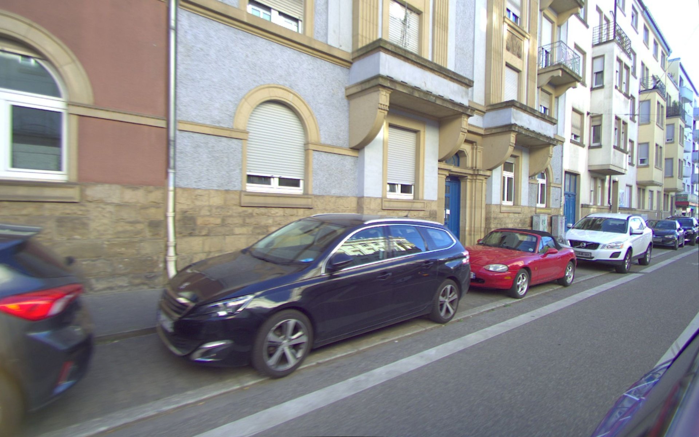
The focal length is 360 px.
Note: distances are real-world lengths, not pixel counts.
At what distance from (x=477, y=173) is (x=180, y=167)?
9909mm

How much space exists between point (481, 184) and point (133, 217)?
1104cm

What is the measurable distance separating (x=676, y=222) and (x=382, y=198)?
1914 centimetres

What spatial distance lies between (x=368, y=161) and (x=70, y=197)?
6.05m

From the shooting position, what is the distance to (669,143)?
3420cm

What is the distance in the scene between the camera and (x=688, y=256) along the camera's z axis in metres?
13.9

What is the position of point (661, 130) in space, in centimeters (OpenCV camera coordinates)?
(2407, -613, 2746)

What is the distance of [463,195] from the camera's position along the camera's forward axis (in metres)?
13.0

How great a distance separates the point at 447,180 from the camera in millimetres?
12628

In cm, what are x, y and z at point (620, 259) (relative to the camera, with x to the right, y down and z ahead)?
(776, 121, 1018)

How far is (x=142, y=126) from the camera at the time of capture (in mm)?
6099

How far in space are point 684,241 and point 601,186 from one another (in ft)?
15.6

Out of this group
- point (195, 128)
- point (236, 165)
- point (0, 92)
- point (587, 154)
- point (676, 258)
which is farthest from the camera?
point (587, 154)

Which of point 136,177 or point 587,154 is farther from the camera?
point 587,154

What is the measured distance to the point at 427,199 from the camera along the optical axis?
10.6 meters

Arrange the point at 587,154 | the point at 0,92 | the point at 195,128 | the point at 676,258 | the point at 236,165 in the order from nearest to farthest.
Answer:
the point at 0,92
the point at 195,128
the point at 236,165
the point at 676,258
the point at 587,154

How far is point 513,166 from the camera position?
14781 millimetres

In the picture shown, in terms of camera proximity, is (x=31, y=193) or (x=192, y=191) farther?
(x=192, y=191)

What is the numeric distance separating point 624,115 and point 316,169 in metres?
21.3

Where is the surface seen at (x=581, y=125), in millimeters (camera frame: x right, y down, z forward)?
(12943, -4658, 19753)

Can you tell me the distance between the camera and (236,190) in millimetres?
7145

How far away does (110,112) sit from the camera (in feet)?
18.9
